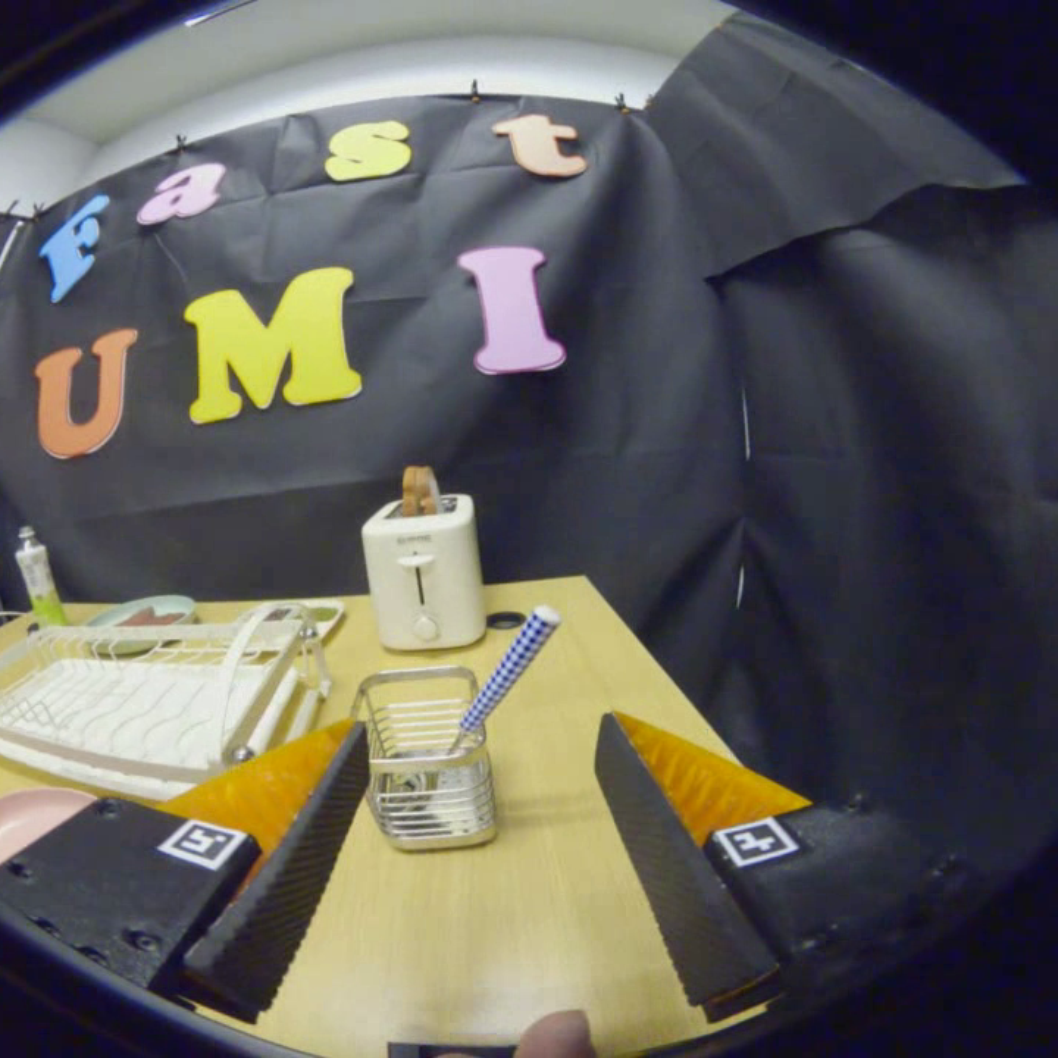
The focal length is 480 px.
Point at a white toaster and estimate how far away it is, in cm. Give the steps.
Position in the image: (423, 570)
Edges: (367, 575), (479, 560)
Size in the image = sqrt((479 - 367)**2 + (575 - 560)**2) = 113 px
Physical size ~ 12.3 cm
Distance = focal length * physical size / size in the image = 480 * 12.3 / 113 = 52.2 cm
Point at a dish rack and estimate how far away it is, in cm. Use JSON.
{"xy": [135, 706], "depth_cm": 35.7}
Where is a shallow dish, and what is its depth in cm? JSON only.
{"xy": [143, 613], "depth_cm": 65.0}
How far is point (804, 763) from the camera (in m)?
0.625
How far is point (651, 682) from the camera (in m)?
0.395
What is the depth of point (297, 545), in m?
0.822
